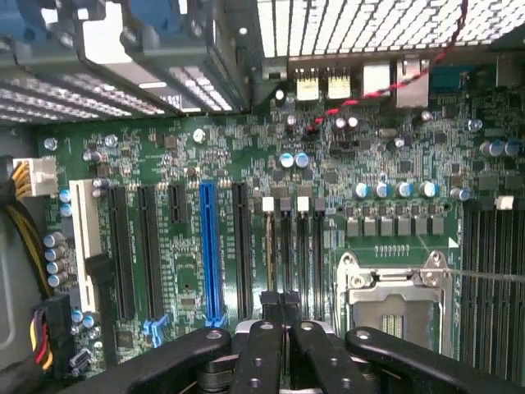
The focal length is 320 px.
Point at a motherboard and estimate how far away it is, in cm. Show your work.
Pixel: (212, 211)
Opposite edges: (53, 238), (462, 219)
Size in the image = sqrt((462 - 53)^2 + (238 - 219)^2) = 409 px
Real size: about 26.8 cm
Depth = focal length * real size / size in the image = 320 * 26.8 / 409 = 21.0 cm
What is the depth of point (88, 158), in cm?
20.2
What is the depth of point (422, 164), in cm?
20.1
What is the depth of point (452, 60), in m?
0.175
